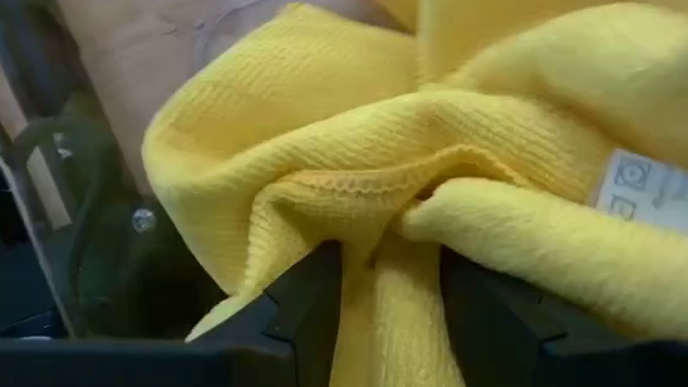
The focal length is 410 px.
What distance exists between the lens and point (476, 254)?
8.4cm

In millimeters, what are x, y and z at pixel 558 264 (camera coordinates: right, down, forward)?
(39, 13, 72)

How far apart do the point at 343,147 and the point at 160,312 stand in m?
0.12

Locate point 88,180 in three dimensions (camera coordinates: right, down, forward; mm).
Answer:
(-107, -6, 173)

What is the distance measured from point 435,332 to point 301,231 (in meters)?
0.04

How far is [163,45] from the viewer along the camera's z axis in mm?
176

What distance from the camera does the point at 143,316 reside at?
162 millimetres

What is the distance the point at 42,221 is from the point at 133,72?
0.242ft

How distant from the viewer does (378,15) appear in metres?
0.16

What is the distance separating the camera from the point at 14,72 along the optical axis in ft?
0.57

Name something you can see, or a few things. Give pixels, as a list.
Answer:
- yellow towel (387, 231)

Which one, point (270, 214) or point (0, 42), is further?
point (0, 42)

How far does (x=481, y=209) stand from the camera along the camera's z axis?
0.269ft

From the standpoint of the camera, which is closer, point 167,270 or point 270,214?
point 270,214

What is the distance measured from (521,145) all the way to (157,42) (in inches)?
6.20

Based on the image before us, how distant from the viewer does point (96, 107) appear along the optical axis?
0.602ft

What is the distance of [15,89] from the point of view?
0.17m

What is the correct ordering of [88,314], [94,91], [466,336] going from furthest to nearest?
[94,91]
[88,314]
[466,336]
